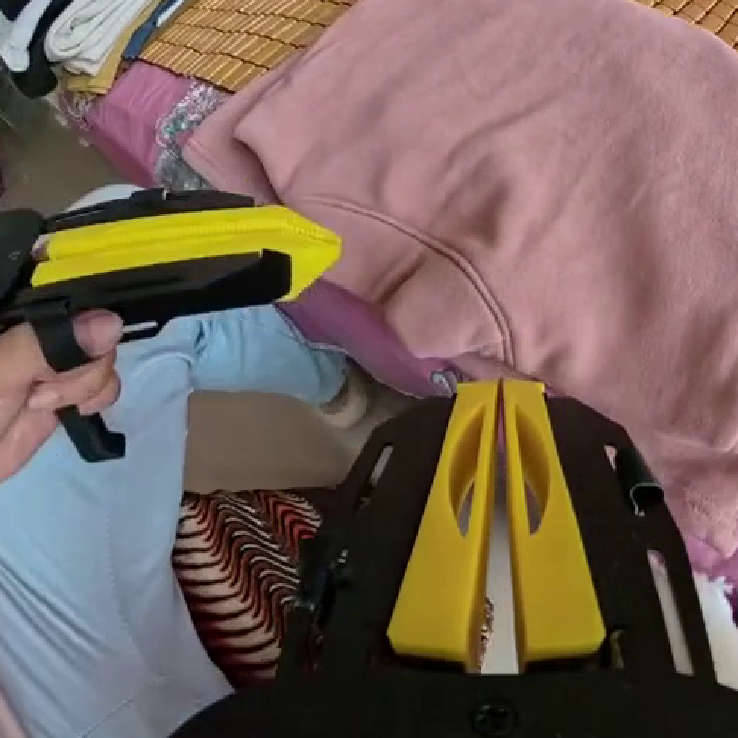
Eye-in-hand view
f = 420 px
How far away does the point at (676, 453) sit from the point where this was shot? Answer: 7.0 inches
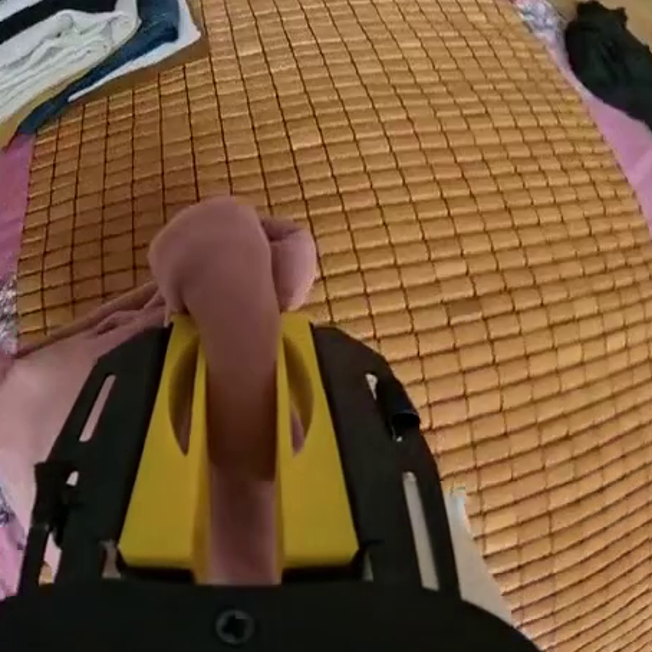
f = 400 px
How far away does the point at (589, 331) sit from the point where this was shot? Answer: 16.2 inches
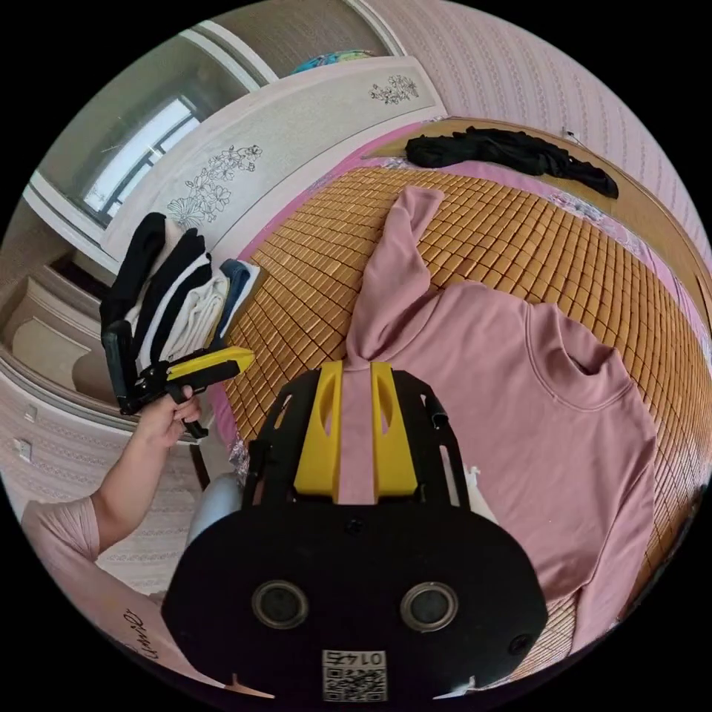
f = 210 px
How far away does the point at (464, 372) sit from the point where this was shot? Answer: 9.0 inches
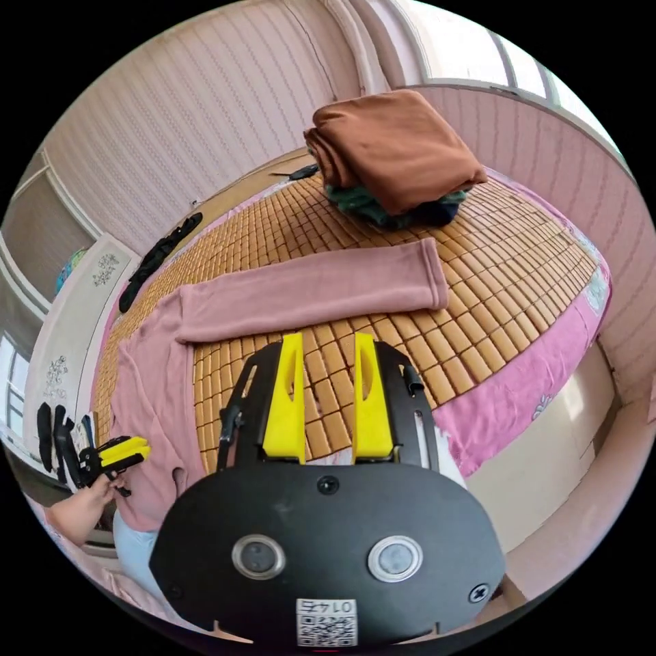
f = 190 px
How far away does the point at (443, 307) sit from the point where this was shot? Answer: 7.8 inches
